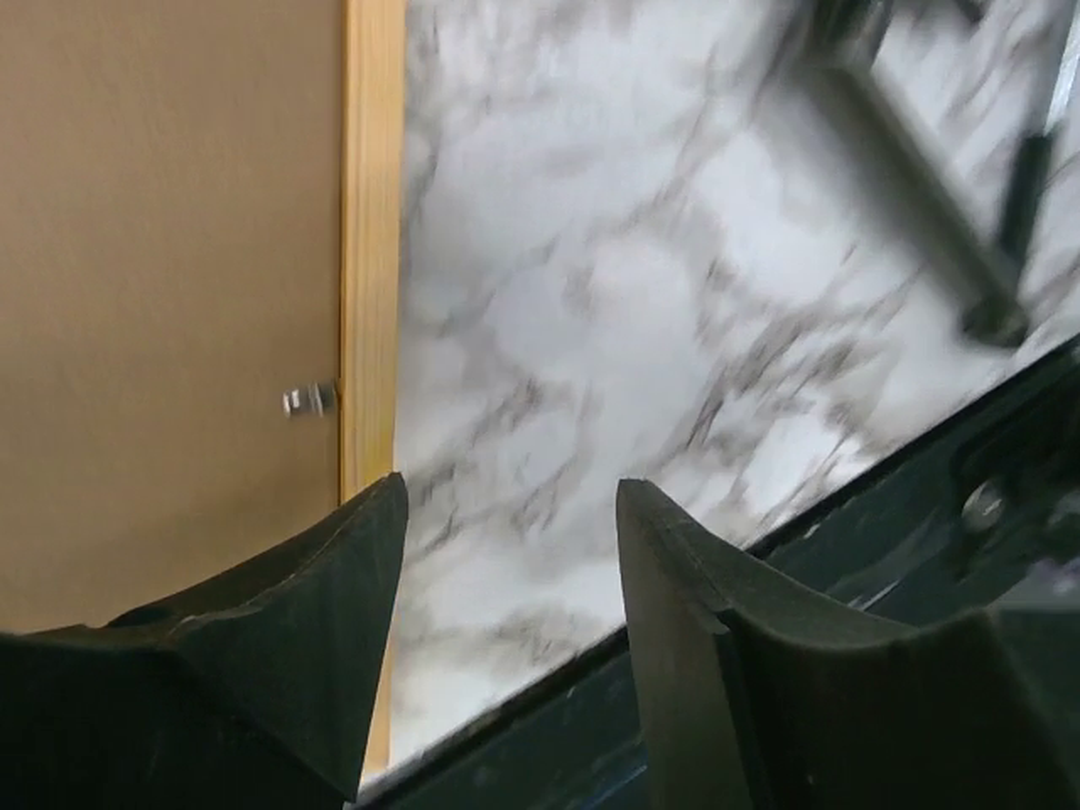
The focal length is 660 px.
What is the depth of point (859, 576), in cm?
33.9
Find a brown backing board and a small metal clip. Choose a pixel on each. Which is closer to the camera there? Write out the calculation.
Brown backing board: pixel (169, 253), depth ≈ 17.1 cm
Small metal clip: pixel (309, 400), depth ≈ 19.5 cm
Depths: 17.1 < 19.5
Closer to the camera: brown backing board
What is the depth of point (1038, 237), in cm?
33.3
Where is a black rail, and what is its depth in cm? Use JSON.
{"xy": [878, 507], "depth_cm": 33.3}
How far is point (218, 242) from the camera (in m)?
0.175
